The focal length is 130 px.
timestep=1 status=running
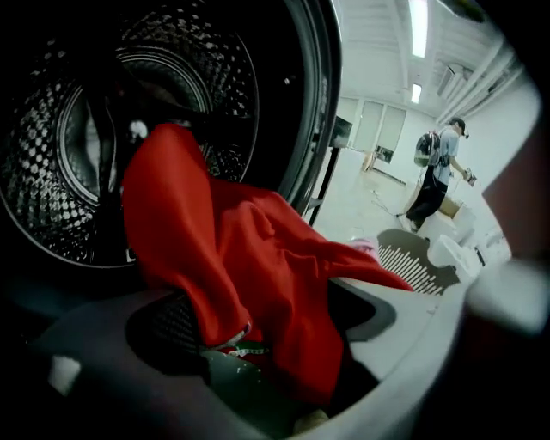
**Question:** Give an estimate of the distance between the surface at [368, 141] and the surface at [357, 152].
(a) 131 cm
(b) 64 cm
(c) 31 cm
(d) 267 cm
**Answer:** d

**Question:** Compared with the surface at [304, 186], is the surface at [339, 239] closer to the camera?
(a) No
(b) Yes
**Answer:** a

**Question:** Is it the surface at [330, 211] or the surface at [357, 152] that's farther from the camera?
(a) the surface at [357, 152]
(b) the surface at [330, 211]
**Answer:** a

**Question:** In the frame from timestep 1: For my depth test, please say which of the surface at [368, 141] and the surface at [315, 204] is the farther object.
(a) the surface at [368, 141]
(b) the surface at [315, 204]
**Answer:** a

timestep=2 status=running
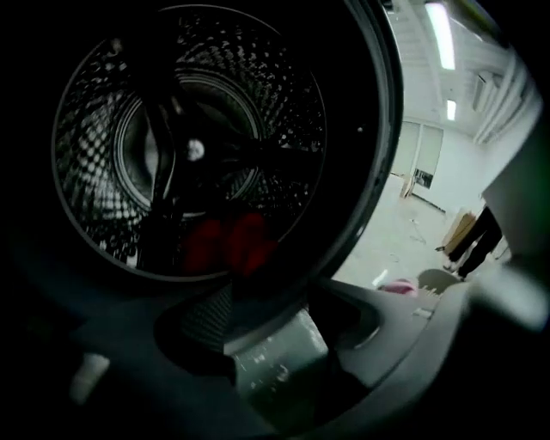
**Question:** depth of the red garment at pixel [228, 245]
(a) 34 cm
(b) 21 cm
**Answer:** b

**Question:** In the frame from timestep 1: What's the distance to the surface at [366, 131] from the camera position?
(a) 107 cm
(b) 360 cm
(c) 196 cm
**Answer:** b

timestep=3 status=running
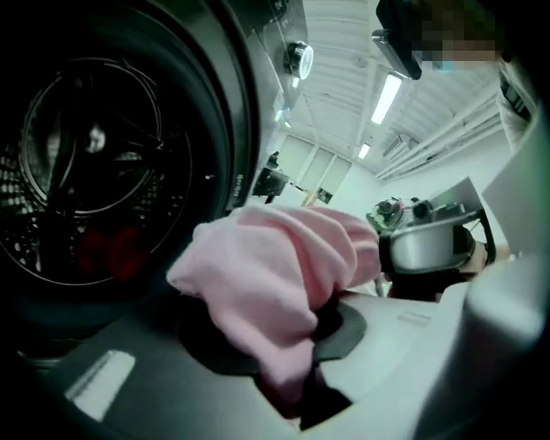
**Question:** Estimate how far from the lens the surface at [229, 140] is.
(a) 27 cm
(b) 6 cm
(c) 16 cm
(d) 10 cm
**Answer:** c

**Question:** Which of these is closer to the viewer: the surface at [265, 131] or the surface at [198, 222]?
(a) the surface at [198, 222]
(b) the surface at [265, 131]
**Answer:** b

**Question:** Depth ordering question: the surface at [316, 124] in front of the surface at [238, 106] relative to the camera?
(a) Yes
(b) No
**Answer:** b

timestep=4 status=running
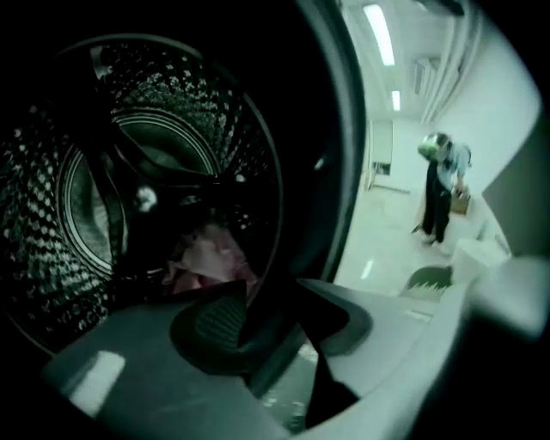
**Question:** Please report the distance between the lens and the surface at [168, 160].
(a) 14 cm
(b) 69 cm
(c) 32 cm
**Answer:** c

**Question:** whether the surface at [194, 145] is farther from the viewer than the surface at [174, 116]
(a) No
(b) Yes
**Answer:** b

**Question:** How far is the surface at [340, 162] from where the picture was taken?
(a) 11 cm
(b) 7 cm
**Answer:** a

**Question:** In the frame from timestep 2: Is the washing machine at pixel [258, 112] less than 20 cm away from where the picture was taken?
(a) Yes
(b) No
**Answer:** b

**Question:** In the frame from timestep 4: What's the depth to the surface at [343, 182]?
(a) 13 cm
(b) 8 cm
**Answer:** a

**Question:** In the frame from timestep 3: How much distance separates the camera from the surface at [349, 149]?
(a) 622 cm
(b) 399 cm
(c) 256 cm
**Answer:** b

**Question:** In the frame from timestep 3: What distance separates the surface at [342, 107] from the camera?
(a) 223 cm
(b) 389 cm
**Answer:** a

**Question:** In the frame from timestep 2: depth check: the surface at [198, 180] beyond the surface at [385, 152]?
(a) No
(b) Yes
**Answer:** b

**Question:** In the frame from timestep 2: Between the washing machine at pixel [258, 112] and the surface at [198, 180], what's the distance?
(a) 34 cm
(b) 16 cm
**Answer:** a

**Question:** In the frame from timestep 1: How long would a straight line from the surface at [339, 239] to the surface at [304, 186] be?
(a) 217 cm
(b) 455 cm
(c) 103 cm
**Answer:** c

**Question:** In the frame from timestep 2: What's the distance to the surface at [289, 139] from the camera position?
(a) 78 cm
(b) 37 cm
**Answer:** b

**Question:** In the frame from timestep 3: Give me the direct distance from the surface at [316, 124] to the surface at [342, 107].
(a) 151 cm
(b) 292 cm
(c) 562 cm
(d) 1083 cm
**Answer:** a

